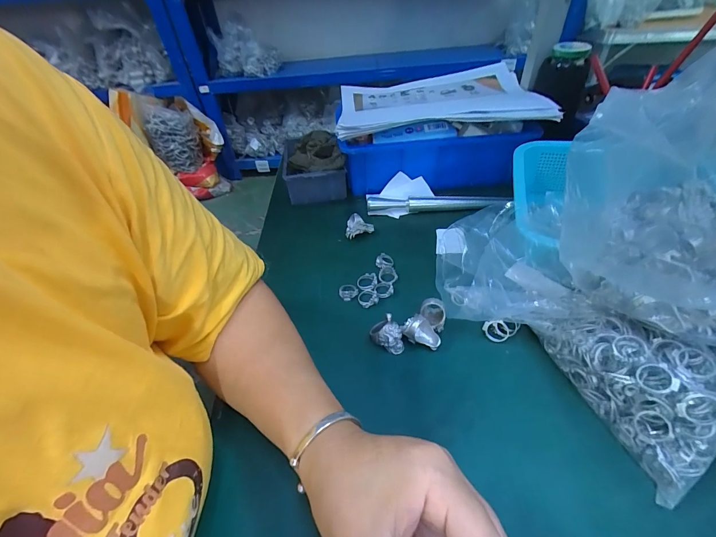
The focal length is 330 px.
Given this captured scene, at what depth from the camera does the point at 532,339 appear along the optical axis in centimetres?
32.4

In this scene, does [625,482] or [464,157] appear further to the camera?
[464,157]

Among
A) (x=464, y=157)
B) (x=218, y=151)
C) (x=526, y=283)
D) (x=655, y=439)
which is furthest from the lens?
(x=218, y=151)

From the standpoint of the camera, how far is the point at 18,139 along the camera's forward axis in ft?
0.410

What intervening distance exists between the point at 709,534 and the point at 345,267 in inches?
14.15

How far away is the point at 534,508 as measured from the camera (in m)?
0.225

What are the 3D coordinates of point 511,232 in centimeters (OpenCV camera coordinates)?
(15.5, -3.6, 33.4)

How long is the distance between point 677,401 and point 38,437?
35.2 cm

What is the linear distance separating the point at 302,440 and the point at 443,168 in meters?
0.434

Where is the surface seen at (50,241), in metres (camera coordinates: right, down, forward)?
(-0.125, -0.011, 0.135)

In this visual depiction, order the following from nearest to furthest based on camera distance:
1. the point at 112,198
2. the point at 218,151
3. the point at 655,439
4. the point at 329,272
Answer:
1. the point at 112,198
2. the point at 655,439
3. the point at 329,272
4. the point at 218,151

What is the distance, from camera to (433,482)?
15.5 cm

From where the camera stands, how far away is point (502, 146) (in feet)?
1.547

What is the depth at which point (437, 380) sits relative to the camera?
297 millimetres

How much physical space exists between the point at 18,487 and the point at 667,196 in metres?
0.426

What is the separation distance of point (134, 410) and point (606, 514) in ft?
0.983

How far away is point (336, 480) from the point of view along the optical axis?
0.168 metres

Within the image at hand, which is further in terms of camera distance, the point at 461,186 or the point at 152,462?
the point at 461,186

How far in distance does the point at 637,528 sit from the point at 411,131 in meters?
0.463

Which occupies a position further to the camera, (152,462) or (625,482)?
(625,482)

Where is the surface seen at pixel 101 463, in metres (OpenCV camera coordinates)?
(-0.116, 0.088, 0.149)

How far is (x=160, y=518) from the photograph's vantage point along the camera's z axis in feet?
0.574

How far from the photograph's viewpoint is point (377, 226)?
0.480 metres
